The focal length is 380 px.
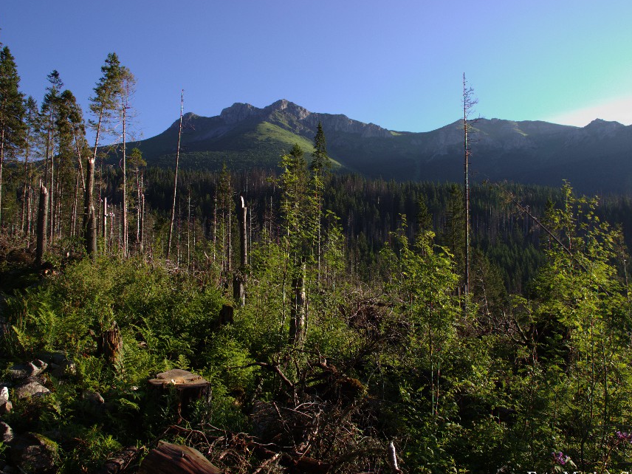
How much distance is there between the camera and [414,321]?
6710 millimetres

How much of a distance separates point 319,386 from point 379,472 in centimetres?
200

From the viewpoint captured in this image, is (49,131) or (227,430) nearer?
(227,430)

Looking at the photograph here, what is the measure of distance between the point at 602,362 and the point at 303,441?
4.41 metres

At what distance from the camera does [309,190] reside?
907cm

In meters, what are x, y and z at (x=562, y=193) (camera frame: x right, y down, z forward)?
(4.74, -0.83, 7.33)

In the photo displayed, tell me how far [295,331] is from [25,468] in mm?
4716

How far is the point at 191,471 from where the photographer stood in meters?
2.83

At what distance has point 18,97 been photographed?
27045mm

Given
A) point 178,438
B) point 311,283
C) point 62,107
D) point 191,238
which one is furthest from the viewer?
point 191,238

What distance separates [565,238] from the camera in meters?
7.59

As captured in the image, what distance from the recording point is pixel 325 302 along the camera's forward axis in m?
8.57

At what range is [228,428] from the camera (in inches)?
181

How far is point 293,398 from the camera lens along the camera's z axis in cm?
540

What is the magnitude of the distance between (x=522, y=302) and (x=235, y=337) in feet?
19.9

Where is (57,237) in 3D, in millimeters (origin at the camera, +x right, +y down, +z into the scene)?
(-18607, 40, 27198)

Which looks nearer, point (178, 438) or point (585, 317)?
point (178, 438)

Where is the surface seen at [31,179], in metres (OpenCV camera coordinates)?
(-30.51, -6.11, 40.48)

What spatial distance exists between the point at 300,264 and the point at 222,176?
38.3m

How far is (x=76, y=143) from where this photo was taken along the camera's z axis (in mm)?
27028

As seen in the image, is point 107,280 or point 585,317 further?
point 107,280

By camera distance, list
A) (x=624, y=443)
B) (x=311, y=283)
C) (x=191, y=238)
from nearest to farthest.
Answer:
1. (x=624, y=443)
2. (x=311, y=283)
3. (x=191, y=238)

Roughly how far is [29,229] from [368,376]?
135 feet
